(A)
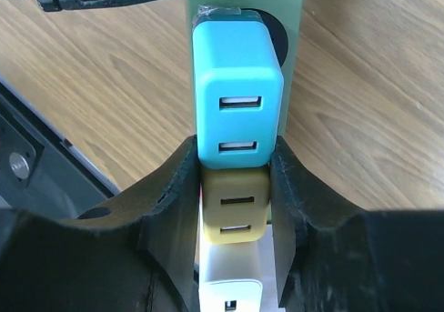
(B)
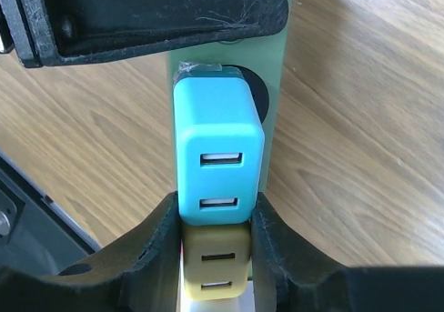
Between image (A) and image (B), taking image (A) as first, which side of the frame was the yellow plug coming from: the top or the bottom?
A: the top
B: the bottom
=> A
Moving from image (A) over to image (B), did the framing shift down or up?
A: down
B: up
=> B
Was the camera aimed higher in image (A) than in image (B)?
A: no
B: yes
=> A
